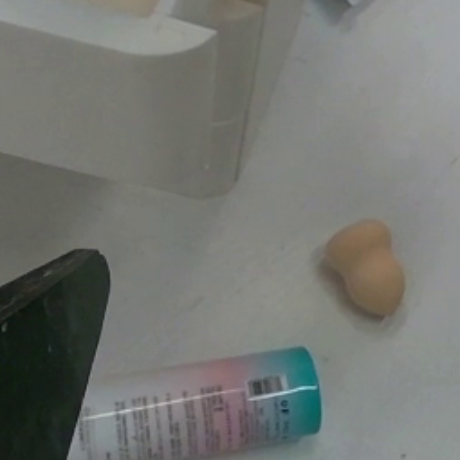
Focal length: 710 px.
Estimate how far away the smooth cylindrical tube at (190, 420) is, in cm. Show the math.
Actual size ≈ 4.3 cm
Endpoints: (180, 368), (198, 458)
Apparent size = sqrt((198 - 180)^2 + (458 - 368)^2) = 92 px
Depth = focal length * actual size / apparent size = 710 * 4.3 / 92 = 33.2 cm
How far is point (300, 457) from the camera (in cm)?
36.6
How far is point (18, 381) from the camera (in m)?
0.110
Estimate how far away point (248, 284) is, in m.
0.411
